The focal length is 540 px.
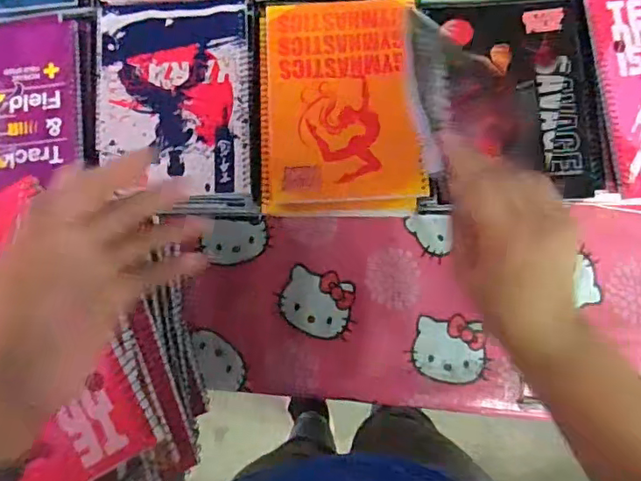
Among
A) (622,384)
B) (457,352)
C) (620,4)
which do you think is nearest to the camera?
(622,384)

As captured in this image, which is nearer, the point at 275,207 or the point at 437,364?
the point at 275,207

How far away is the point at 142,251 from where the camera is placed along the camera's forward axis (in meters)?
0.337

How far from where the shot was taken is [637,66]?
0.507 meters

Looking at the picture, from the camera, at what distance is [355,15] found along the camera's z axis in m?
0.517

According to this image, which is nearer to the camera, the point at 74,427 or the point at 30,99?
the point at 74,427

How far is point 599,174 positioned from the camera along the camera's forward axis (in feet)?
1.681

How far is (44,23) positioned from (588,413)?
59.1cm

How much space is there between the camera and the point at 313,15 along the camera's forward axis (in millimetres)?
521

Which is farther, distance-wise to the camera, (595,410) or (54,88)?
(54,88)

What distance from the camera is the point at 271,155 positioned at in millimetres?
518

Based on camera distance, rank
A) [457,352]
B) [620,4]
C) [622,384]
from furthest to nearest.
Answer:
[457,352]
[620,4]
[622,384]

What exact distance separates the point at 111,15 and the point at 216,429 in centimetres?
99.8

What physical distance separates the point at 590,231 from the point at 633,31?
8.53 inches

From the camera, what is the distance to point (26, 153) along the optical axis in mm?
529

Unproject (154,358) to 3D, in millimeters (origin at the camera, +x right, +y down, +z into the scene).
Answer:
(-128, 89, 425)

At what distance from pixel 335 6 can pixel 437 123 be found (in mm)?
213

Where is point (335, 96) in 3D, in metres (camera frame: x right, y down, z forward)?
(0.014, -0.141, 0.519)

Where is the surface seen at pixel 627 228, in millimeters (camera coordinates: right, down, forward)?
(340, -16, 615)

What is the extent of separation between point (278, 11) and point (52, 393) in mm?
399

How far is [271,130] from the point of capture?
0.520 m

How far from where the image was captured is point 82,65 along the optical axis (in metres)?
0.532

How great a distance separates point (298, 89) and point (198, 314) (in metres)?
0.277
